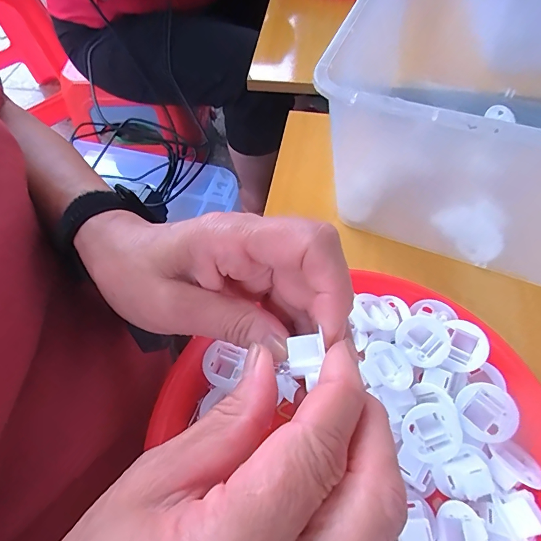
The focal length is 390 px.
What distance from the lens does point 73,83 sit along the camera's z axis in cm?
76.8

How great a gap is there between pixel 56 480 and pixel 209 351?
0.111 m

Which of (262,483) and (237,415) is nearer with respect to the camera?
(262,483)

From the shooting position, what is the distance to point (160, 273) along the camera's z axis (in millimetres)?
170

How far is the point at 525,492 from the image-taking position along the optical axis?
0.735 ft

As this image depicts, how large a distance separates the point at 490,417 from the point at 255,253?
0.193 m

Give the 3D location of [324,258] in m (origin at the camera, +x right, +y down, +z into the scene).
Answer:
(0.020, -0.005, 0.148)

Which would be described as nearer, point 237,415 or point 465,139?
point 237,415

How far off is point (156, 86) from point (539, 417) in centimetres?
64.4

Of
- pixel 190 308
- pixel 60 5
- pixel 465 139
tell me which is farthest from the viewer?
pixel 60 5

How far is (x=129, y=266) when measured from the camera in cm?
17.7

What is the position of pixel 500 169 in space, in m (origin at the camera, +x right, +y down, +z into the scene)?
(0.190, -0.084, 0.328)

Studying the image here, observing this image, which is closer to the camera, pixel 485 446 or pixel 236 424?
pixel 236 424

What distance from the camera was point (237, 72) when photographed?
0.589 metres

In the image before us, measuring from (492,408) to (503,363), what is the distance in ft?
0.111

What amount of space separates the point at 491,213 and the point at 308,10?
42.4cm

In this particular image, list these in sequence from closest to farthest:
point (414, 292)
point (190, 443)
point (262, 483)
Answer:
point (262, 483) → point (190, 443) → point (414, 292)

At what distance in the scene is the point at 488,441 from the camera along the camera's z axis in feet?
0.789

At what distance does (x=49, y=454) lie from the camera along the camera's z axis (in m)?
0.224

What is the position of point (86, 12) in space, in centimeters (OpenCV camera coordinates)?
(-28.7, -40.1, 59.1)

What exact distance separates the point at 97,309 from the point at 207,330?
13.2 cm

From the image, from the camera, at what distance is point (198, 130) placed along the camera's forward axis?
2.171 feet

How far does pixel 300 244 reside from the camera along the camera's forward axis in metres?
0.150
